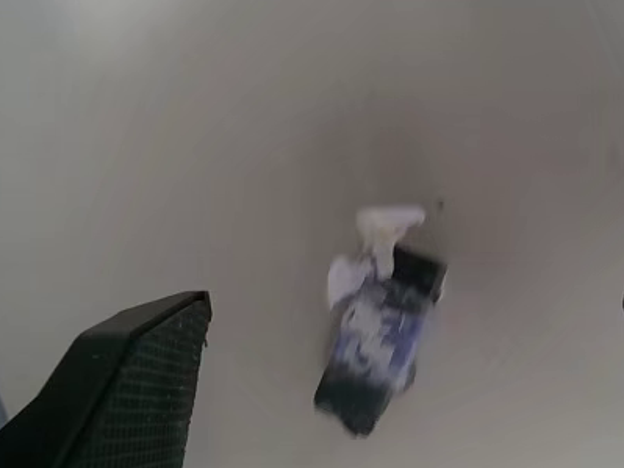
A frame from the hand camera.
Is distance camera to the surface at (405, 348) smaller than 0.1 m?
No

Which is further into the scene, the surface at (316, 298) or the surface at (185, 316)?
The surface at (316, 298)

How far off is the surface at (91, 374) from whoever took this picture?
Around 0.069 m

From this vantage point, how far off is the surface at (362, 415)?
Around 0.125 m

Which object has the greater depth, the surface at (380, 385) or the surface at (108, 357)?
The surface at (380, 385)

How far apart, point to point, are the surface at (91, 374) and the surface at (380, 385)?
Around 0.070 m

How far is the surface at (362, 415) located from the surface at (108, 357)?
Around 0.067 m

